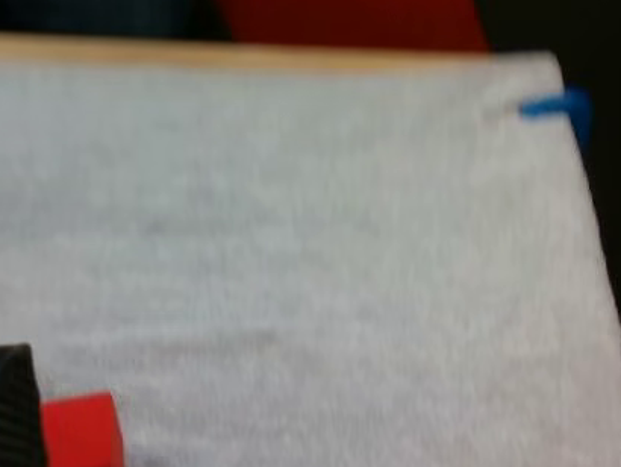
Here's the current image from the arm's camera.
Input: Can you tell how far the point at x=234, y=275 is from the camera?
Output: Approximately 57cm.
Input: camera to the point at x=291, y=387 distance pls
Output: Looks like 51cm.
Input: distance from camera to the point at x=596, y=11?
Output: The point at x=596, y=11 sits about 101cm away.
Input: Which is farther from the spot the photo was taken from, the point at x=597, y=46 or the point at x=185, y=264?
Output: The more distant is the point at x=597, y=46.
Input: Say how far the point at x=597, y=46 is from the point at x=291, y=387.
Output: roughly 68cm
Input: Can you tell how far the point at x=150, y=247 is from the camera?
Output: Roughly 59cm.
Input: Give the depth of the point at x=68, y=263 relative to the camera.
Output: 58cm, roughly.
